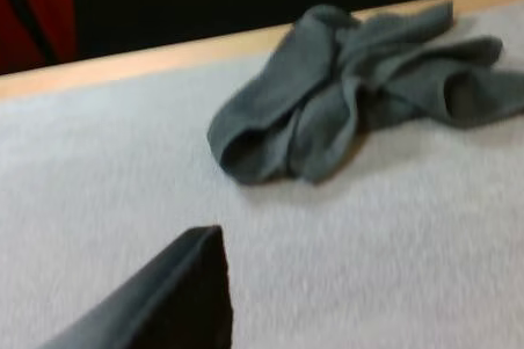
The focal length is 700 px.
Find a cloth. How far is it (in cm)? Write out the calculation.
Location: (343, 75)
Opposite edges: (210, 126), (498, 38)
Size in pixels = sqrt((498 - 210)^2 + (126 - 38)^2) = 301 px
Physical size ≈ 29.3 cm
Distance from the camera = focal length * physical size / size in pixels = 700 * 29.3 / 301 = 68.1 cm
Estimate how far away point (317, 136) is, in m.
0.64
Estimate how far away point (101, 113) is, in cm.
80.5
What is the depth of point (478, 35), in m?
0.76
